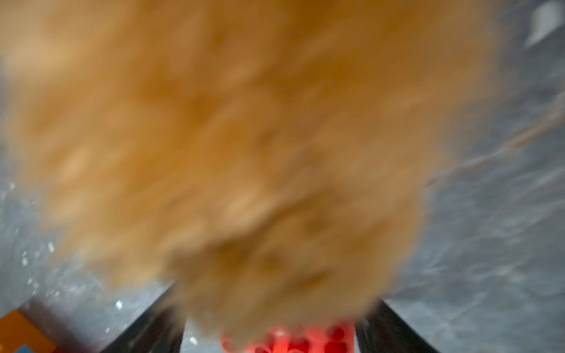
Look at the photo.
Work out how far the spot at column 400, row 303 is from the camera's viewpoint. Reply in plain English.
The spot at column 400, row 303 has a depth from the camera of 0.094 m.
Is distance camera to the spot at column 358, row 299 smaller than 0.1 m? Answer yes or no.
Yes.
From the camera's point of view, is the spot at column 438, row 143 or the spot at column 73, row 311 farther away? Reply in plain English.
Comparing how far the spot at column 73, row 311 and the spot at column 438, row 143 are from the camera, the farther is the spot at column 73, row 311.
Checking: how far is the single red brick at column 305, row 339 from my camera right now? Reply in plain English.
In camera coordinates, the single red brick at column 305, row 339 has a depth of 0.085 m.
How far away does the spot at column 160, row 326 sit from the point where this was shot? Reply in plain English.
From the lens, the spot at column 160, row 326 is about 0.071 m away.
Please tell me the depth of the spot at column 490, row 225 as seen from the camera. Reply in plain English.
From the viewpoint of this photo, the spot at column 490, row 225 is 0.077 m away.
Estimate the camera's range to the spot at column 460, row 133. Reply in plain English.
Relative to the camera, the spot at column 460, row 133 sits at a depth of 0.072 m.
